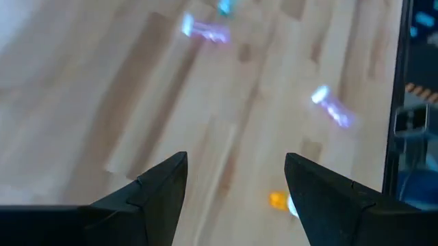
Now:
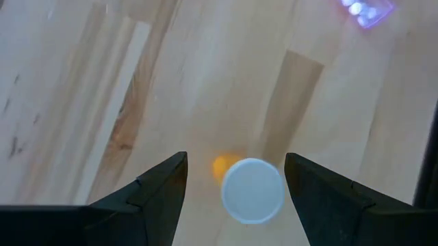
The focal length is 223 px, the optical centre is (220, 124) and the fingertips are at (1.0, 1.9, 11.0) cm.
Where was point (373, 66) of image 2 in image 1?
[348, 148]
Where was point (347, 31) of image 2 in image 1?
[333, 128]
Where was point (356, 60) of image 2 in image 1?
[339, 144]
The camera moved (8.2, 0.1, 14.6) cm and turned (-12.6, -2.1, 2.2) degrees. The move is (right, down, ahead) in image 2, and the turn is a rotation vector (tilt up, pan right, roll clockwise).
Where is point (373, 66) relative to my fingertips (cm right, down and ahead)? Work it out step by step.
Match in image 1: (348, 148)
Lens distortion: small, but the parallax is too slight for a reliable depth
Depth ≈ 17.4 cm
Right of the camera ≈ 12.1 cm
Down from the camera ≈ -4.6 cm
Offset = (right, down, depth) − fingertips = (12.1, -4.6, 17.4) − (1.0, 1.9, 11.0) = (11.1, -6.5, 6.4) cm
Would the fingertips close on that exact spot? no
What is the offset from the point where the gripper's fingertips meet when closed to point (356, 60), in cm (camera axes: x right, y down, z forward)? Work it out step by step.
Match in image 1: (339, 144)
Lens distortion: small
Without the rotation = (339, 144) rotated by (12.6, 2.1, -2.2) degrees = (350, 90)
Disparity in y = 90 − 60 = 30 px
Pixels from centre = 90 − 124 = -34 px
Depth = (focal length × move down − pixels from centre × move ahead) ÷ disparity = (223 × 0.1 − (-34) × 14.6) ÷ 30 = (22.3 − (-496.4)) ÷ 30 = 518.7 ÷ 30 = 17.3 cm
Right of the camera ≈ 10.7 cm
Down from the camera ≈ -5.1 cm
Offset = (right, down, depth) − fingertips = (10.7, -5.1, 17.3) − (1.0, 1.9, 11.0) = (9.7, -7.0, 6.3) cm
Would the fingertips close on that exact spot? no
